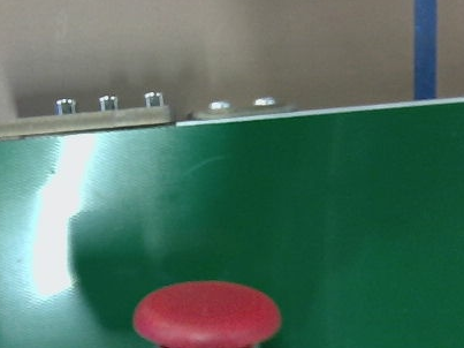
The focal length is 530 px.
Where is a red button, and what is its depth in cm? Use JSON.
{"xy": [210, 322], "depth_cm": 14.3}
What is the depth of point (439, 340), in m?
0.183
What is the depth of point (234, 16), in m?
0.229
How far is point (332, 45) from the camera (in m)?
0.231
